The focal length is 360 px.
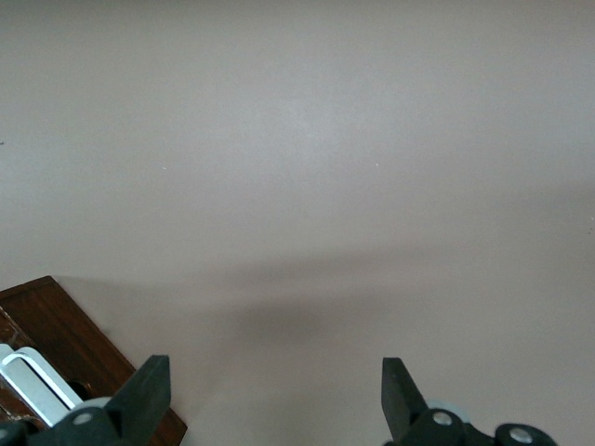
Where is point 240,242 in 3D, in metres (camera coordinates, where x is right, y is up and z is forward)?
(-0.097, -0.023, 0.588)

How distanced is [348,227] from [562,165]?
347 millimetres

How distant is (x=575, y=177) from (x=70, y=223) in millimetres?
813

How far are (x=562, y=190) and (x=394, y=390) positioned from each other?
594 mm

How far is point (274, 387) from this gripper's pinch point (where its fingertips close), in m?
0.52

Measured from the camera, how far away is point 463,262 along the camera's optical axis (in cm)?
58.8

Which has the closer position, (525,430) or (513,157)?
(525,430)

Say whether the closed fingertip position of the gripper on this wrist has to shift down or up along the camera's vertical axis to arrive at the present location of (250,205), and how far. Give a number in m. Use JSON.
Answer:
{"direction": "up", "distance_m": 0.088}

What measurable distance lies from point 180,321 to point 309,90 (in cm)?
43.2

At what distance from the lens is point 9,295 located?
50.2 cm

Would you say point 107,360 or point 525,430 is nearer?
point 525,430

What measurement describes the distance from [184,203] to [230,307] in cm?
18.8

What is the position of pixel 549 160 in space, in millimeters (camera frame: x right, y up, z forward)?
(389, 106, 558)

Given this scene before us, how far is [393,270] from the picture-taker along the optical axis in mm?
592

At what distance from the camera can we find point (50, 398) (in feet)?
1.46

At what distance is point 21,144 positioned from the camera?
0.57m

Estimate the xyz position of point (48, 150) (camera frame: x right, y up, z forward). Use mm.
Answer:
(-400, 123, 569)

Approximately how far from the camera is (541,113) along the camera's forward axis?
547 millimetres

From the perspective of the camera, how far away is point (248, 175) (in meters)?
0.57

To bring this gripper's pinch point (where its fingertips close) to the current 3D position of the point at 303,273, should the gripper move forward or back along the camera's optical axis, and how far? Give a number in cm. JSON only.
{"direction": "forward", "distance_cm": 43.2}

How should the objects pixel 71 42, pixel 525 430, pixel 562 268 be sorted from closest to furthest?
pixel 525 430, pixel 71 42, pixel 562 268

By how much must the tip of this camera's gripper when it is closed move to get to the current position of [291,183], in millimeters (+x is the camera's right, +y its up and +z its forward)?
(-2, 123, 408)

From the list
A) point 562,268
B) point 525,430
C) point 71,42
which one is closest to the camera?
point 525,430

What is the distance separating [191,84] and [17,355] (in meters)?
0.43

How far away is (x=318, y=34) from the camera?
535 mm

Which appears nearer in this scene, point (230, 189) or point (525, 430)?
point (525, 430)

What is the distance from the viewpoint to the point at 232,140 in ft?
1.84
